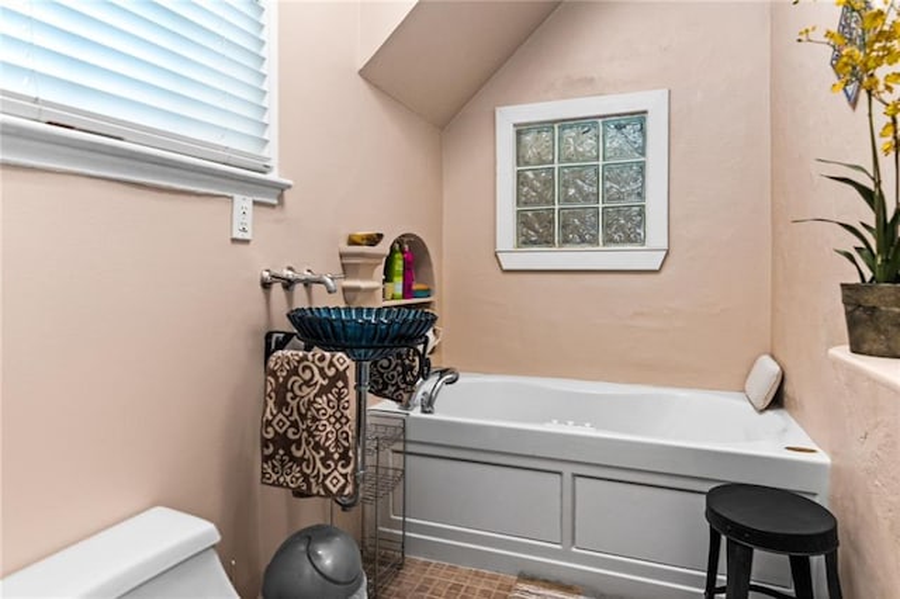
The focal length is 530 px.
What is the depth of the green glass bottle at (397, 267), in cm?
271.5
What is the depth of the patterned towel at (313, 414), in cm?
142.5
